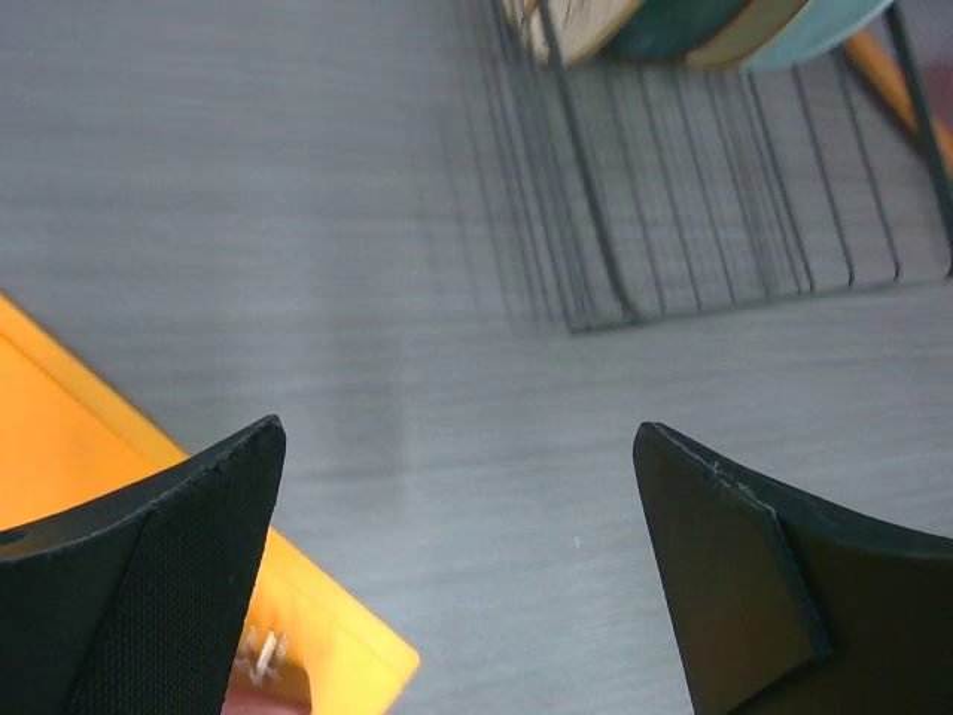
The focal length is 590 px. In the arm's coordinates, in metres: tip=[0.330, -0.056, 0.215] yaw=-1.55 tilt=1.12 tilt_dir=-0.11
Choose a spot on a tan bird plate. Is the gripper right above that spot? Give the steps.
Tan bird plate: pixel (584, 23)
Spot straight below the gripper: (371, 466)
Error right in the picture: about 0.099 m
Error up in the picture: about 0.247 m
Picture right, in the arm's axes = (cos(yaw), sin(yaw)) = (cos(-1.55), sin(-1.55)) = (0.021, -1.000)
Picture up, in the arm's axes = (-sin(yaw), cos(yaw)) = (1.000, 0.021)
Move = error right * picture right + error up * picture up = 0.099 * (0.021, -1.000) + 0.247 * (1.000, 0.021) = (0.249, -0.094) m
New position = tip + move = (0.330, -0.056) + (0.249, -0.094) = (0.579, -0.150) m
Length of the move = sqrt(0.249^2 + (-0.094)^2) = 0.266 m
Lined up (within 0.02 m)? 0.266 >= 0.02, so no
